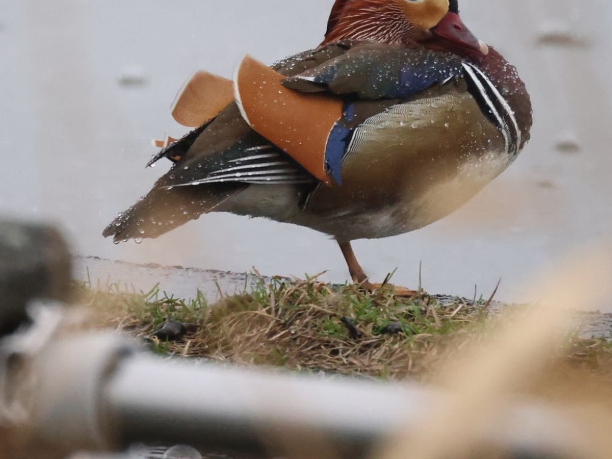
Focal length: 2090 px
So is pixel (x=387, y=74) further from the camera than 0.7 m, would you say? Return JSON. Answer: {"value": true}
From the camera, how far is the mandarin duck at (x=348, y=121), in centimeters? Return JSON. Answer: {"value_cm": 137.5}
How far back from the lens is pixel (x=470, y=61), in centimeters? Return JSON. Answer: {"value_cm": 142.9}
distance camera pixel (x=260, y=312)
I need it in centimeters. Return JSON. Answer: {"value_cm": 137.9}
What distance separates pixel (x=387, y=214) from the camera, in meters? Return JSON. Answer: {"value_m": 1.395}
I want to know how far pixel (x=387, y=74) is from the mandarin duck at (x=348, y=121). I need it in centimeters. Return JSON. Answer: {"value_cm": 4.3}
